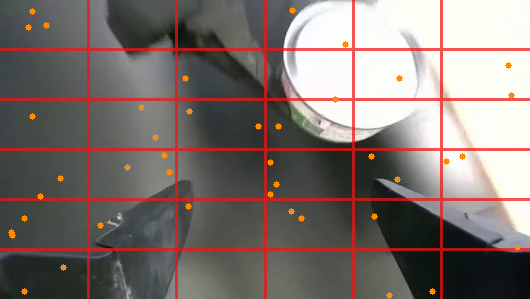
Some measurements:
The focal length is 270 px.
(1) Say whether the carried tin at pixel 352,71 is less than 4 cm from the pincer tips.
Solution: no
